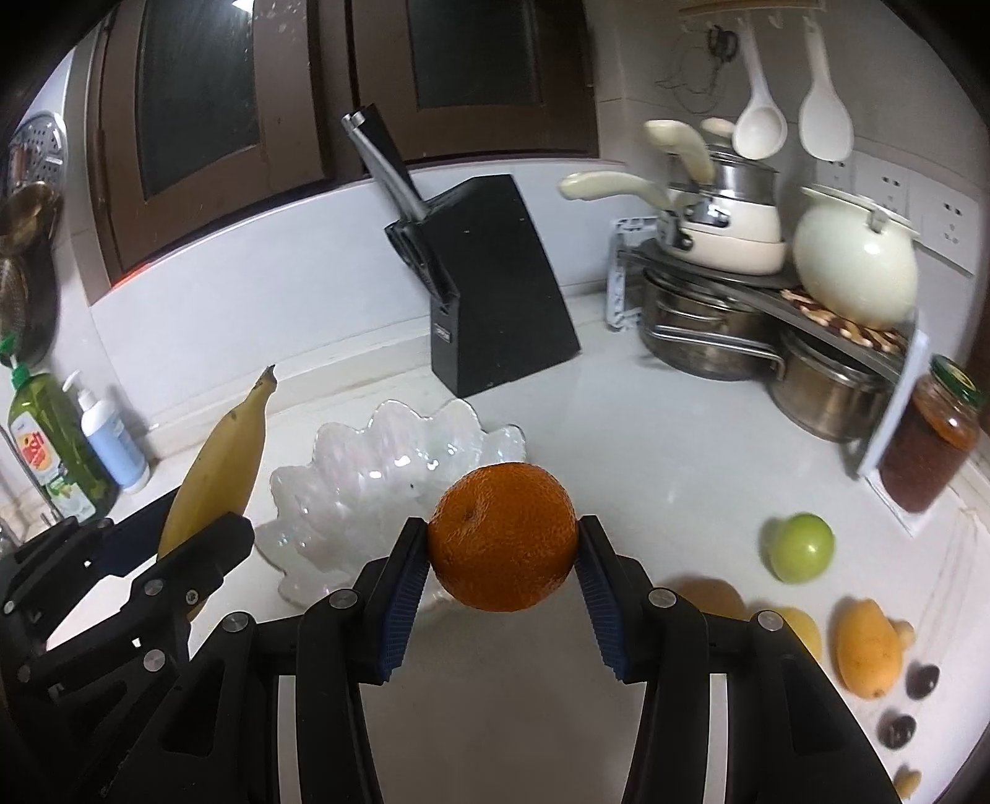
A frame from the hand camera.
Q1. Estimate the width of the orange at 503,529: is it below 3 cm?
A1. no

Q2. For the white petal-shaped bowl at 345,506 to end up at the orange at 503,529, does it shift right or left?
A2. right

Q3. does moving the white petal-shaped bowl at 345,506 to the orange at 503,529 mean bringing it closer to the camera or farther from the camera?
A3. closer

